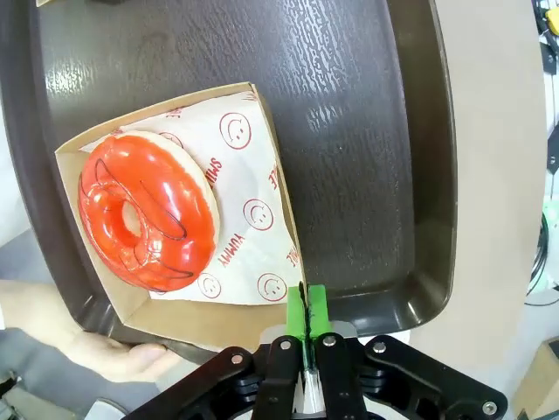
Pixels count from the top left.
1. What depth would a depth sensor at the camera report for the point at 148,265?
15.3 cm
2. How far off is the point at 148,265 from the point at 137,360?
11.3 cm
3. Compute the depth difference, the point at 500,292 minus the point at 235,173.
28.8 cm
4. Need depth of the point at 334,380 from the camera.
8.2 cm
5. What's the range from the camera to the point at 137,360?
21.1 cm
